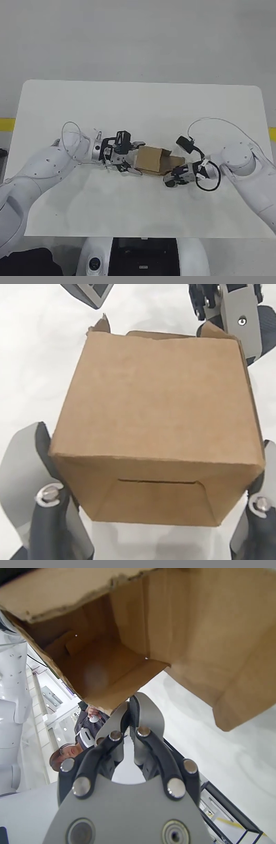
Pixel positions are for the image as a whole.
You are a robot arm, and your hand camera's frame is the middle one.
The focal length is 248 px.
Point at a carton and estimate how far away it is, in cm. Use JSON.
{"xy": [160, 390], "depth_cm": 10.8}
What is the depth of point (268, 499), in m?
0.089
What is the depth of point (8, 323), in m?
0.273
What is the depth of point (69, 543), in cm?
7.6
